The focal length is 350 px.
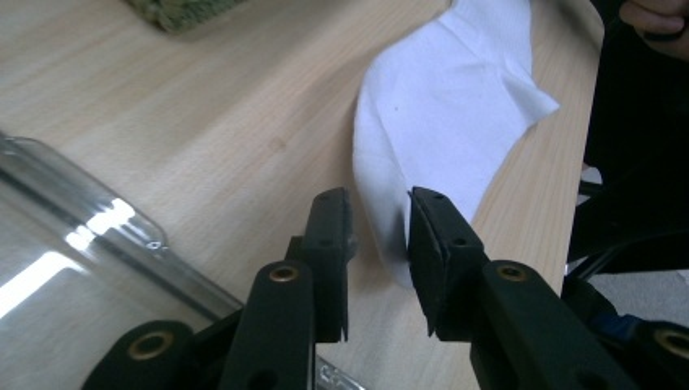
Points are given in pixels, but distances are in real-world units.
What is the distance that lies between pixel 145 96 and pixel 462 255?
0.326 feet

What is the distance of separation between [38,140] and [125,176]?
0.069ft

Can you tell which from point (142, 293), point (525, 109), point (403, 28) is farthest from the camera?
point (525, 109)

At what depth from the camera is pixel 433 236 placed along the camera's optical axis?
0.078m

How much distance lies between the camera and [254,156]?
117 mm

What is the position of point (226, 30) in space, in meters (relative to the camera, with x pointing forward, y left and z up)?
(0.127, 0.043, 0.060)

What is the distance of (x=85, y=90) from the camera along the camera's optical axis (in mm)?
97

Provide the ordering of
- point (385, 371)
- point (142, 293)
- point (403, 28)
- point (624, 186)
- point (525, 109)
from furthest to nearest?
point (624, 186), point (525, 109), point (403, 28), point (385, 371), point (142, 293)

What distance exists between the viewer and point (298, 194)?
0.120 m

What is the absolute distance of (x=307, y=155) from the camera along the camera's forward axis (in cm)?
12.7

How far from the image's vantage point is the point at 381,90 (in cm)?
15.2

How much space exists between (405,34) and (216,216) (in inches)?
5.36

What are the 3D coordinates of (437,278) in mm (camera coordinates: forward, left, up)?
(75, -20, -18)

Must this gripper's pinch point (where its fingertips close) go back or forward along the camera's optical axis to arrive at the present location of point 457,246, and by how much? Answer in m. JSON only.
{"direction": "back", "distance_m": 0.041}

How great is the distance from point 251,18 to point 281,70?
2.4 centimetres

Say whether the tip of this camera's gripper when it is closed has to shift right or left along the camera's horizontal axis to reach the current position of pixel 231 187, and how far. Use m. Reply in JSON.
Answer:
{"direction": "left", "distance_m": 0.046}

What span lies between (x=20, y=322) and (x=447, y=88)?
0.182 m

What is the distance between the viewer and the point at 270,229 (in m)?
0.111

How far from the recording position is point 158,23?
11.4cm

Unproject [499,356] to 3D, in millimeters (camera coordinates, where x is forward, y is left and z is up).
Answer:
(64, -29, -30)

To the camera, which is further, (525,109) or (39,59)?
(525,109)

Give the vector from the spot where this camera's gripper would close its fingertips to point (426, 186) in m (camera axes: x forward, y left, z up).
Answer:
(0.036, -0.024, 0.010)

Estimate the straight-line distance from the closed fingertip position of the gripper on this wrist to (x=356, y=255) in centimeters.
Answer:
2.0

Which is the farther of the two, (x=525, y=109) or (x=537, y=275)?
(x=525, y=109)

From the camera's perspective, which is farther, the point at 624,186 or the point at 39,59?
the point at 624,186

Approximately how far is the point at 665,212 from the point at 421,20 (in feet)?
1.085

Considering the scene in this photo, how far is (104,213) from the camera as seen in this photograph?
0.089 m
